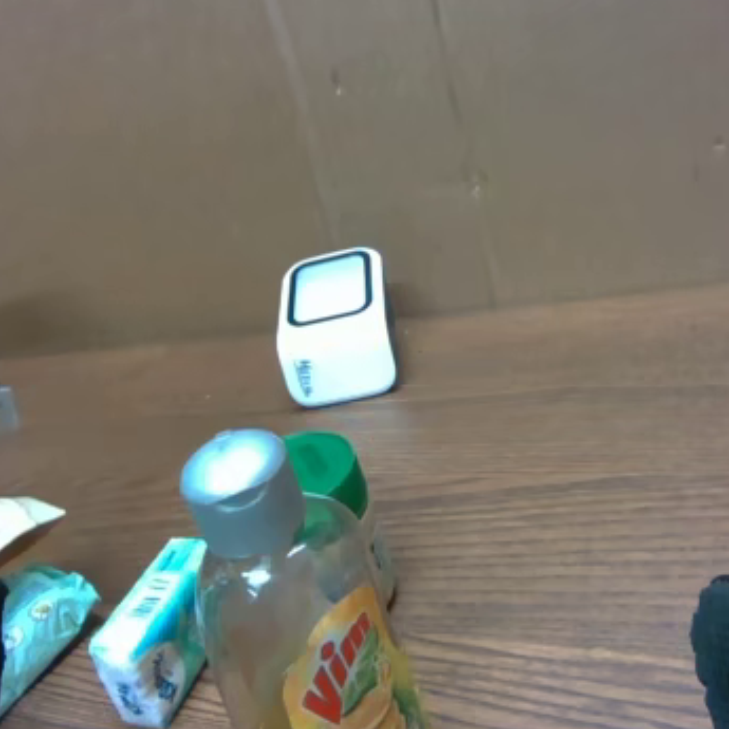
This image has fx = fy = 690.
Question: Moving forward 5 cm along where it's aimed, does the hand stay short of the bottle near column 311, row 666? Answer yes or no.
Answer: Yes

Question: For alignment with the bottle near column 311, row 666, how much vertical motion in the tool frame does the gripper need in cm? Round it.
Answer: Down: 9 cm

Question: I need to center on the bottle near column 311, row 666. Shift left or right?
Answer: Left

